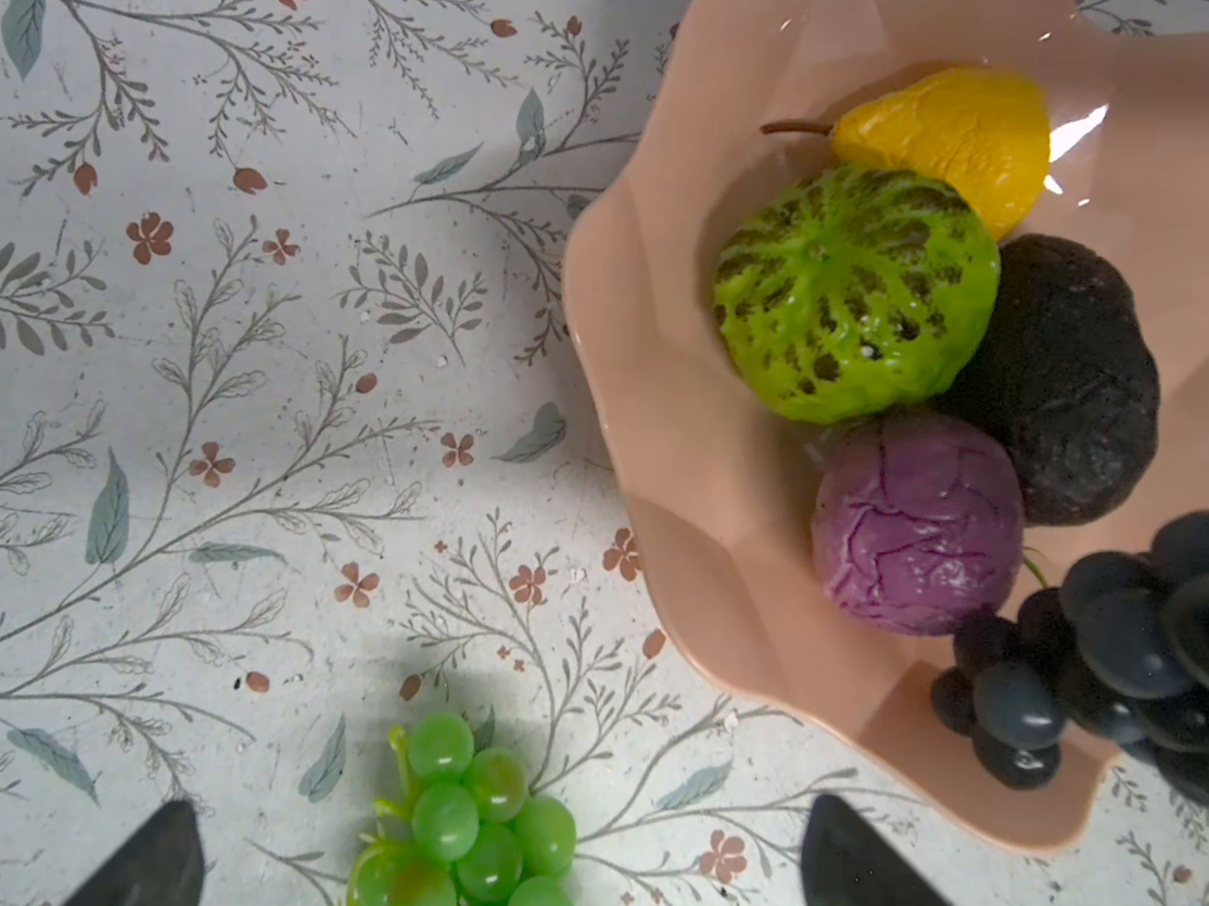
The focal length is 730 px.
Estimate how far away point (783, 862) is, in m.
0.241
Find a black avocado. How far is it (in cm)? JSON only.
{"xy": [1057, 383], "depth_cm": 21.2}
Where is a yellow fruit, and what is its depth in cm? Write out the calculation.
Location: (964, 126)
Opposite edges: (887, 95), (1045, 175)
Size in the image = sqrt((1045 - 887)^2 + (175 - 95)^2) = 177 px
True size: about 5.1 cm
Depth = focal length * true size / size in the image = 730 * 5.1 / 177 = 21.0 cm
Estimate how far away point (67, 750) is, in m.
0.231
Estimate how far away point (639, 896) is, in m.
0.236
